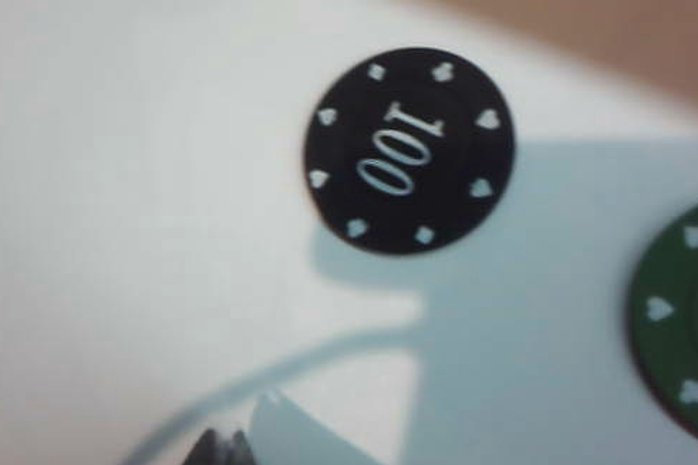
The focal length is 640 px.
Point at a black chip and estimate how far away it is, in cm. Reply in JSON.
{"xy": [410, 147], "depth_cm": 11.8}
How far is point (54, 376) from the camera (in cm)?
13.7
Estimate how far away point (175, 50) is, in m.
0.142
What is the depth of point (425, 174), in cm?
11.5
